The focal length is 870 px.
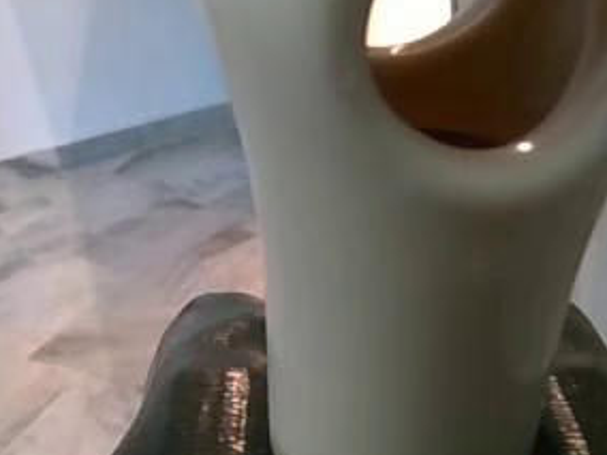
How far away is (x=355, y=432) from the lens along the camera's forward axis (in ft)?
0.198

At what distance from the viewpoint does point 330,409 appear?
6.0 cm

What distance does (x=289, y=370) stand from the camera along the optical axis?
61 mm

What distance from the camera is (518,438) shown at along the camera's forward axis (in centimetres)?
6.1
